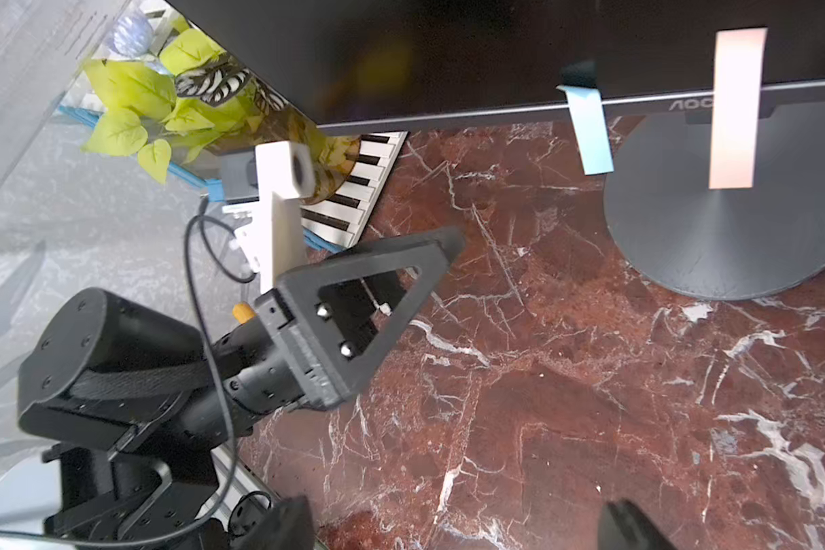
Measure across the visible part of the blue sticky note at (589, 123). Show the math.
Real span ≈ 6.0 cm
Edges: (578, 87), (604, 173)
Span in pixels = sqrt((604 - 578)^2 + (173 - 87)^2) = 90 px
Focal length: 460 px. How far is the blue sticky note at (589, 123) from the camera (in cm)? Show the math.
Distance = focal length * real span / span in pixels = 460 * 6.0 / 90 = 30.7 cm
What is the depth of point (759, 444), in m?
0.331
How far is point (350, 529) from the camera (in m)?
0.473
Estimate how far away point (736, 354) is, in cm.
35.8
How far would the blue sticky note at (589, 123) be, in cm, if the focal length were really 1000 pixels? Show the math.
Distance = focal length * real span / span in pixels = 1000 * 6.0 / 90 = 66.7 cm
